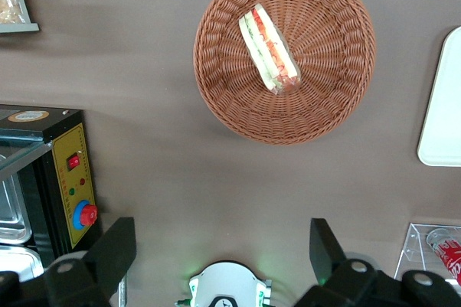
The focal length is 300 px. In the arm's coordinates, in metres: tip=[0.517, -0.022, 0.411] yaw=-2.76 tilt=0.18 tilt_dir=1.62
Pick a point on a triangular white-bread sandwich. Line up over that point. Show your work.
Triangular white-bread sandwich: pixel (273, 58)
Where the gripper would land: (251, 83)
Gap right in the picture ≈ 0.034 m
Gap up in the picture ≈ 0.054 m
Picture right, in the arm's axes = (cos(yaw), sin(yaw)) = (cos(-2.76), sin(-2.76)) = (-0.928, -0.372)
Picture up, in the arm's axes = (-sin(yaw), cos(yaw)) = (0.372, -0.928)
Move = gap right × picture right + gap up × picture up = 0.034 × (-0.928, -0.372) + 0.054 × (0.372, -0.928) = (-0.011, -0.063) m
New position = tip + move = (0.517, -0.022) + (-0.011, -0.063) = (0.506, -0.085) m
Length of the move = √((-0.011)² + (-0.063)²) = 0.064 m
Already lined up (within 0.02 m)? 0.064 ≥ 0.02, so no
